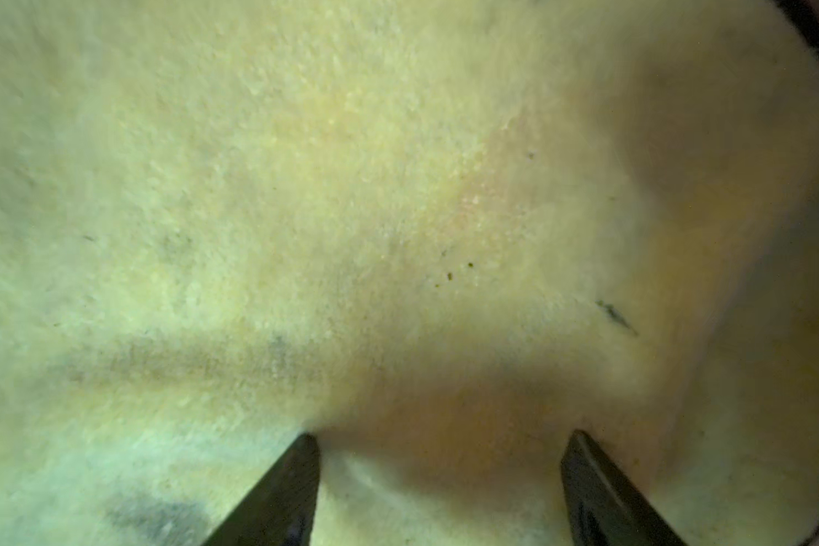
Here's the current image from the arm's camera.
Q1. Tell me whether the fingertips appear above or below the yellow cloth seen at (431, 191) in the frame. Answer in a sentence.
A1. In the frame, the fingertips are below the yellow cloth seen at (431, 191).

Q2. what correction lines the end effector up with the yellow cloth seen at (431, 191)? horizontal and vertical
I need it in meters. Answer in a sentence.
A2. The gripper is lined up with the yellow cloth once it moves 0.004 metres left and 0.058 metres up.

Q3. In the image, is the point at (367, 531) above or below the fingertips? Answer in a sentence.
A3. In the image, the point at (367, 531) is below the fingertips.

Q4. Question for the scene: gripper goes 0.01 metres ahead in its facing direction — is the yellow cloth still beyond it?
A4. Yes

